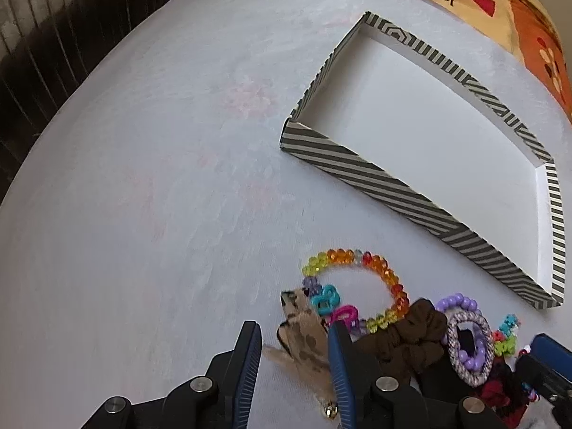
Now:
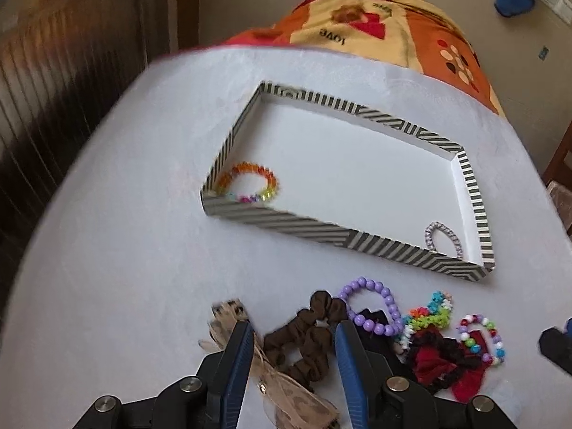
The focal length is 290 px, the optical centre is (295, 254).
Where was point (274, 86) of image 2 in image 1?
[381, 19]
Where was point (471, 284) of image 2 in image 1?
[535, 312]
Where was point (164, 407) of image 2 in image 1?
on the gripper
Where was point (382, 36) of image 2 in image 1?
[490, 12]
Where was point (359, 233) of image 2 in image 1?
[468, 231]
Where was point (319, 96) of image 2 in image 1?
[429, 48]
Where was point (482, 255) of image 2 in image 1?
[552, 285]
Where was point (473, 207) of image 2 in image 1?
[552, 229]
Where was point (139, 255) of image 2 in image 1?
[179, 191]
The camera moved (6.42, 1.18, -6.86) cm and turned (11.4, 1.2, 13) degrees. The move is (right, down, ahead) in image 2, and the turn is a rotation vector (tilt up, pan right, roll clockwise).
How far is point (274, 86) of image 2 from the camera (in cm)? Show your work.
Same point in image 1: (381, 19)
Lens distortion: too large to triangulate
Depth by eye ≈ 36.7 cm
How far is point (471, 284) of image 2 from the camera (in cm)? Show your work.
Same point in image 1: (535, 312)
Lens distortion: too large to triangulate
Depth by eye ≈ 30.4 cm
